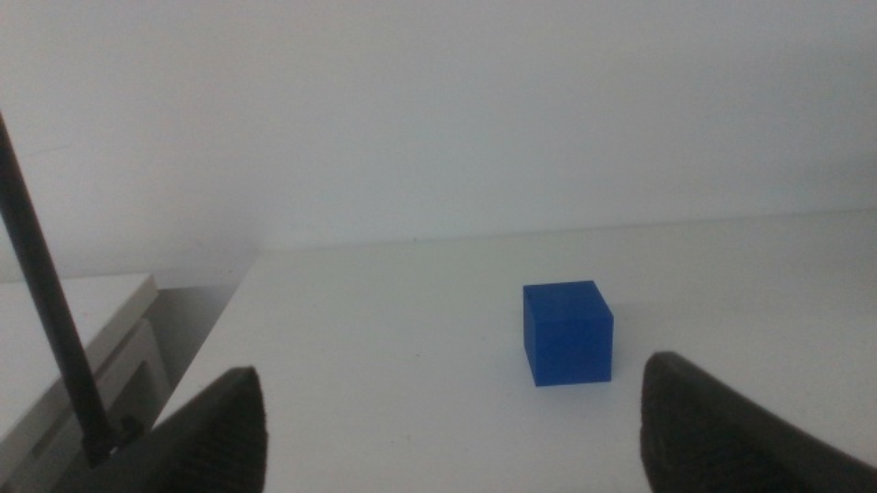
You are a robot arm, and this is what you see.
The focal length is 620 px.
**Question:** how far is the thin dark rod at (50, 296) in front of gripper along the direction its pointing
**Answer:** 286 mm

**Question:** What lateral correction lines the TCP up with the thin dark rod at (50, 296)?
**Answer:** left 269 mm

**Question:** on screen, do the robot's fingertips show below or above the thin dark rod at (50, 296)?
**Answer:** below

